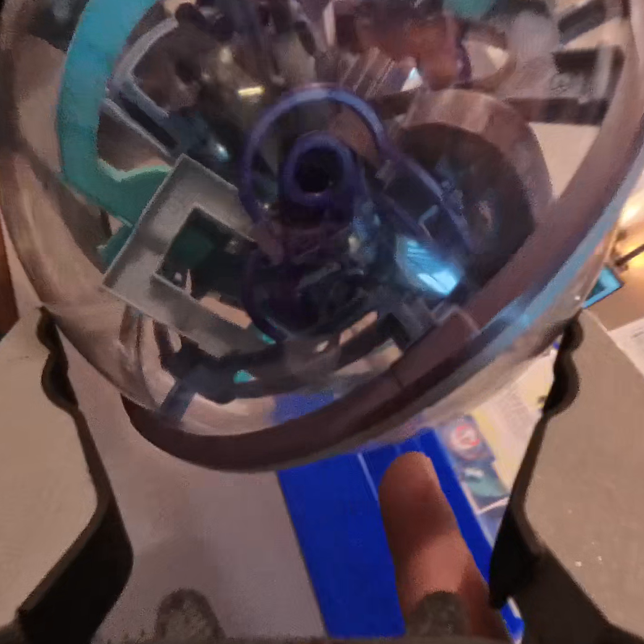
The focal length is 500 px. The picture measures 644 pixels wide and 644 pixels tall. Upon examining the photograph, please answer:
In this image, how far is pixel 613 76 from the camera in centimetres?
8.3

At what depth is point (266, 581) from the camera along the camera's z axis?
1.328 ft

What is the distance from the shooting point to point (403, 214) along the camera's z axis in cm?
8.6

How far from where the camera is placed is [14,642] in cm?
5.5

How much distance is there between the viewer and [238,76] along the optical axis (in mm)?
91

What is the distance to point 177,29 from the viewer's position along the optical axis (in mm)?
93

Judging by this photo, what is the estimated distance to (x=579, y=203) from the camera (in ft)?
0.262

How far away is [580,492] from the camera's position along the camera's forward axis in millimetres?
75

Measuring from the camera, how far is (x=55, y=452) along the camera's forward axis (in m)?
0.079
